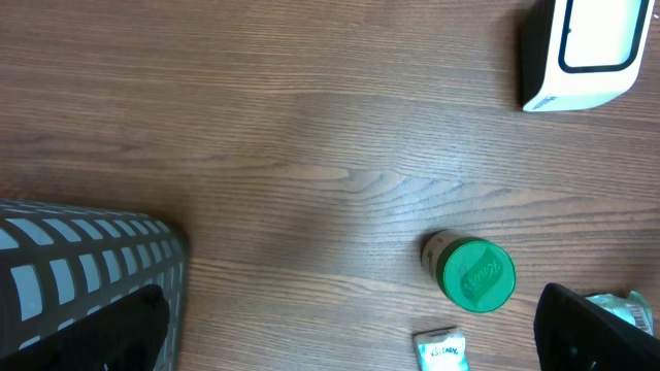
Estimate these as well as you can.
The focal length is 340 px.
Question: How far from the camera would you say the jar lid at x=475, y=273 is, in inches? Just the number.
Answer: 11.7

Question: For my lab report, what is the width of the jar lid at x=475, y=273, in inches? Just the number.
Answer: 2.5

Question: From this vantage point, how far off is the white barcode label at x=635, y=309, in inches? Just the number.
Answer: 13.9

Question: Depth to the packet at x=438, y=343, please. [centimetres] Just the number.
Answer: 35.3

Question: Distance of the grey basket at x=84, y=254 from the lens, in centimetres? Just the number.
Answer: 20.1

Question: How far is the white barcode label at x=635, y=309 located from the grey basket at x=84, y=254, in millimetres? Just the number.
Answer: 504

